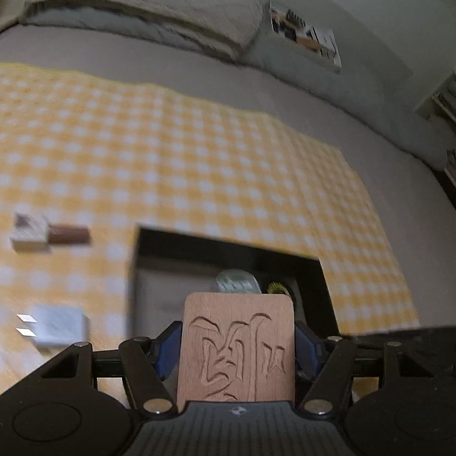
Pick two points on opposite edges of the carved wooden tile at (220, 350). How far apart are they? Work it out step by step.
Real span: about 5.6 cm
Endpoints: (180, 350), (294, 350)
Apparent span = 294 - 180 = 114 px
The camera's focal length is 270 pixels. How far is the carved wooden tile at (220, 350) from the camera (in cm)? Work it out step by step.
Distance from the camera = focal length * real span / apparent span = 270 * 5.6 / 114 = 13.3 cm
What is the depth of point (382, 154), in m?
0.853
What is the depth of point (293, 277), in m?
0.319
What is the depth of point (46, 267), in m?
0.212
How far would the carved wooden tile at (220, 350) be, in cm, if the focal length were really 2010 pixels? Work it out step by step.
Distance from the camera = focal length * real span / apparent span = 2010 * 5.6 / 114 = 98.7 cm
